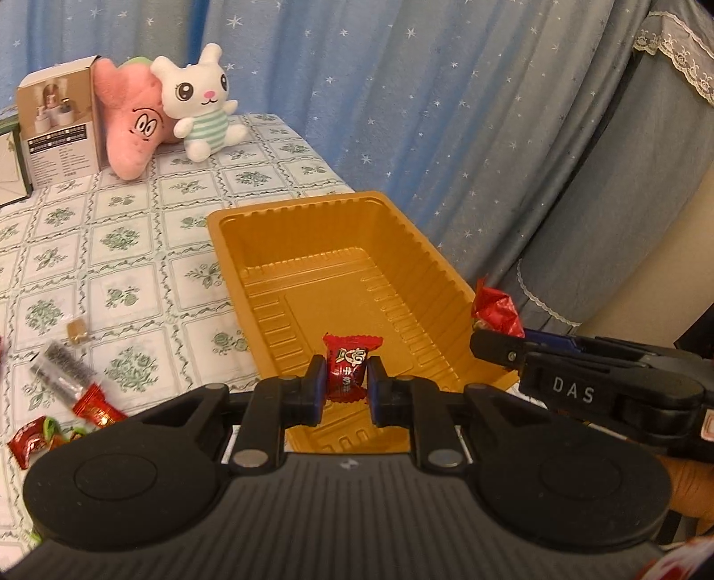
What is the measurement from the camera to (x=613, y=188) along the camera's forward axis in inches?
28.71

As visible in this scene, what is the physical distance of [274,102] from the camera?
2.258 feet

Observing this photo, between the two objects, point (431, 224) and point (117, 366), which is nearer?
point (117, 366)

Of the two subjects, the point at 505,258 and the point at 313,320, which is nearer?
the point at 313,320

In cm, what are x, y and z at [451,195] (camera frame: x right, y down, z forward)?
(35.9, -30.3, 109.7)

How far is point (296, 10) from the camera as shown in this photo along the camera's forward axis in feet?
1.742

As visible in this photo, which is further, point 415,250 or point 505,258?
point 505,258

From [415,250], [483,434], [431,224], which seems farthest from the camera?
[431,224]

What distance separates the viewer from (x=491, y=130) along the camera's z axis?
0.907m

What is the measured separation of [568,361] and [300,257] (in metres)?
0.308

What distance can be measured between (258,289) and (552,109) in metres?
0.996

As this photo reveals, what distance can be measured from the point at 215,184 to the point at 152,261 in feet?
0.555

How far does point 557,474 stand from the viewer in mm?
47

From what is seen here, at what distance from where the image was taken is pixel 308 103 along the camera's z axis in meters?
0.736

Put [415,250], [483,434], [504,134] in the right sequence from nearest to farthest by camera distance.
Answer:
[483,434] < [415,250] < [504,134]

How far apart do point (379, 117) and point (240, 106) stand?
1.170ft

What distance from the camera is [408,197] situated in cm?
108.3

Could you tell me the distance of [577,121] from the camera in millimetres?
808

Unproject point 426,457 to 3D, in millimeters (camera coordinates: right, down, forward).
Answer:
(16, 36, 61)

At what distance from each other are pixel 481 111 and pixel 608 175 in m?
0.443

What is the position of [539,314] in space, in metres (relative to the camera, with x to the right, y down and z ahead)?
(0.710, 0.121, 1.094)

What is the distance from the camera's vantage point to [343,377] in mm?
138

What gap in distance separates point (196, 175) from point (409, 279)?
0.345 m
